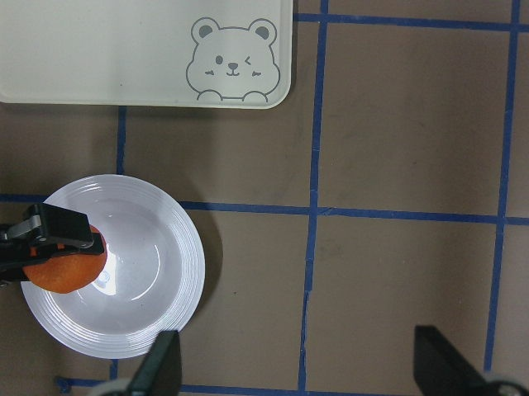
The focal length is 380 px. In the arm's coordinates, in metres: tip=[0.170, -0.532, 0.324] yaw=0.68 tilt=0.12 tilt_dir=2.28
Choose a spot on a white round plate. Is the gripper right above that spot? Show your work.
White round plate: at (145, 293)
Going straight down, the gripper lands at: (278, 246)
Error right in the picture ≈ -0.169 m
Error up in the picture ≈ -0.055 m
Picture right, in the arm's axes = (cos(yaw), sin(yaw)) = (cos(0.68), sin(0.68)) = (0.778, 0.629)
Picture up, in the arm's axes = (-sin(yaw), cos(yaw)) = (-0.629, 0.778)
Move = error right × picture right + error up × picture up = -0.169 × (0.778, 0.629) + (-0.055) × (-0.629, 0.778) = (-0.097, -0.149) m
New position = tip + move = (0.170, -0.532) + (-0.097, -0.149) = (0.073, -0.681) m
Distance to move = √((-0.097)² + (-0.149)²) = 0.178 m
Lined up (within 0.02 m)? 0.178 ≥ 0.02, so no
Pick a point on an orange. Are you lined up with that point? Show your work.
Orange: at (64, 274)
Going straight down, the gripper lands at: (278, 246)
Error right in the picture ≈ -0.204 m
Error up in the picture ≈ -0.007 m
Picture right, in the arm's axes = (cos(yaw), sin(yaw)) = (cos(0.68), sin(0.68)) = (0.778, 0.629)
Picture up, in the arm's axes = (-sin(yaw), cos(yaw)) = (-0.629, 0.778)
Move = error right × picture right + error up × picture up = -0.204 × (0.778, 0.629) + (-0.007) × (-0.629, 0.778) = (-0.154, -0.134) m
New position = tip + move = (0.170, -0.532) + (-0.154, -0.134) = (0.016, -0.666) m
Distance to move = √((-0.154)² + (-0.134)²) = 0.204 m
Lined up (within 0.02 m)? 0.204 ≥ 0.02, so no
